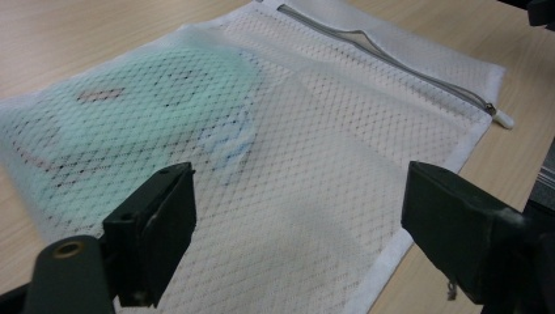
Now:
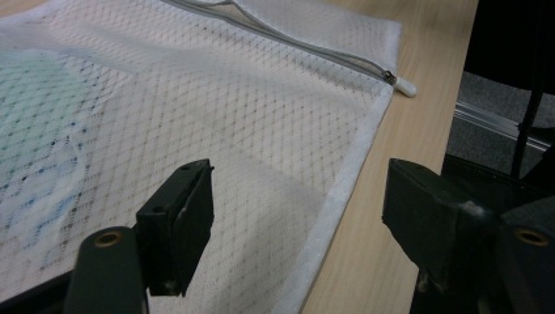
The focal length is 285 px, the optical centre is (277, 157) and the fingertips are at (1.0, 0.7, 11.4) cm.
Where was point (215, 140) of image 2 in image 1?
[343, 129]
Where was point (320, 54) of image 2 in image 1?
[430, 81]
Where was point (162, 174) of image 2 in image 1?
[305, 143]
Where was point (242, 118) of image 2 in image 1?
[366, 117]
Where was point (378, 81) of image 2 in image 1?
[480, 110]
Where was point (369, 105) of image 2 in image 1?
[468, 128]
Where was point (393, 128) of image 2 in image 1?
[488, 150]
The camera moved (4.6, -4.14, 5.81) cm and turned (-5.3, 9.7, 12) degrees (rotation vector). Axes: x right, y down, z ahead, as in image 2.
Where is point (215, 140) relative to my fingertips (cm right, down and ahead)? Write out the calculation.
Same point in image 1: (343, 129)
Lens distortion: small
Corrected for the turn = (343, 129) rotated by (5.3, -9.7, -12) degrees = (285, 95)
Parallax in x = 285 − 215 = 70 px
Pixels from centre = 285 − 277 = 8 px
Depth = (focal length × move right − pixels from centre × move ahead) ÷ parallax = (285 × 4.6 − 8 × 5.81) ÷ 70 = (1311 − 46.48) ÷ 70 = 1264.52 ÷ 70 = 18.1 cm
Right of the camera = (x − centre x) × depth ÷ focal length = (215 − 277) × 18.1 ÷ 285 = -3.9 cm
Down from the camera = (y − centre y) × depth ÷ focal length = (140 − 157) × 18.1 ÷ 285 = -1.1 cm
Offset = (right, down, depth) − fingertips = (-3.9, -1.1, 18.1) − (1.0, 0.7, 11.4) = (-4.9, -1.8, 6.7) cm
Would closing now pinch that exact spot? no
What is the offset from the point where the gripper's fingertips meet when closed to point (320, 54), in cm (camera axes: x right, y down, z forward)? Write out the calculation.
Same point in image 1: (430, 81)
Lens distortion: small
Corrected for the turn = (430, 81) rotated by (5.3, -9.7, -12) degrees = (356, 34)
Parallax in x = 356 − 320 = 36 px
Pixels from centre = 356 − 277 = 79 px
Depth = (focal length × move right − pixels from centre × move ahead) ÷ parallax = (285 × 4.6 − 79 × 5.81) ÷ 36 = (1311 − 458.99) ÷ 36 = 852.01 ÷ 36 = 23.7 cm
Right of the camera = (x − centre x) × depth ÷ focal length = (320 − 277) × 23.7 ÷ 285 = 3.6 cm
Down from the camera = (y − centre y) × depth ÷ focal length = (54 − 157) × 23.7 ÷ 285 = -8.6 cm
Offset = (right, down, depth) − fingertips = (3.6, -8.6, 23.7) − (1.0, 0.7, 11.4) = (2.6, -9.3, 12.3) cm
Would closing now pinch that exact spot? no
